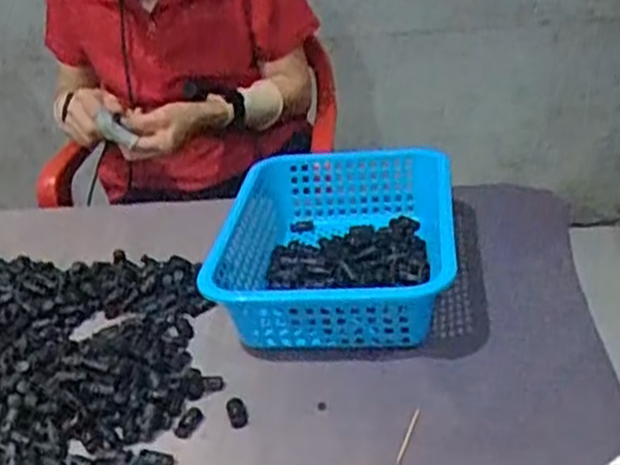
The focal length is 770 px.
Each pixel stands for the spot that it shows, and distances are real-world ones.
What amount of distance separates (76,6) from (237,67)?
256 mm

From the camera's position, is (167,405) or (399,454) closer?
(399,454)

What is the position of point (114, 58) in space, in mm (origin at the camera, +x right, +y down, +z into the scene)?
(-295, -263, 1171)

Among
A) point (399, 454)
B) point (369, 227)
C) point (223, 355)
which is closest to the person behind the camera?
point (399, 454)

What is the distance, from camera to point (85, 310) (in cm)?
77.6

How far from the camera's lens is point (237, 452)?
1.937 ft

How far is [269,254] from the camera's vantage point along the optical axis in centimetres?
81.2

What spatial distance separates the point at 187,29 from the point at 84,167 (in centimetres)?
27.1

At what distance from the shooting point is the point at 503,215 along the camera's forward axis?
0.936 meters

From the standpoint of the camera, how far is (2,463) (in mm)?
595

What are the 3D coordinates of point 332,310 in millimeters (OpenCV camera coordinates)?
(19, 66, 651)

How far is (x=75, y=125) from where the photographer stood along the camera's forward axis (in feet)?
3.491

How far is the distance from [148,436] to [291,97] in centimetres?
66.7

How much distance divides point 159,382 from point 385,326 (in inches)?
7.77

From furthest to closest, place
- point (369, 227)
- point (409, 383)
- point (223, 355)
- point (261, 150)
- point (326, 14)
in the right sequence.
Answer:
point (326, 14) > point (261, 150) > point (369, 227) > point (223, 355) > point (409, 383)

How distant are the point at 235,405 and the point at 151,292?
0.667ft

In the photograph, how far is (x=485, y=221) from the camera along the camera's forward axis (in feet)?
2.993

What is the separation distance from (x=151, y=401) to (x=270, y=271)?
0.213m

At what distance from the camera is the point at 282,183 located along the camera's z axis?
88.9cm

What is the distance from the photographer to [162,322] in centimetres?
74.4

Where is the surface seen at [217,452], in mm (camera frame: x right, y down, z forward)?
(-71, 169, 593)

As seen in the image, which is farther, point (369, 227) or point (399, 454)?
point (369, 227)
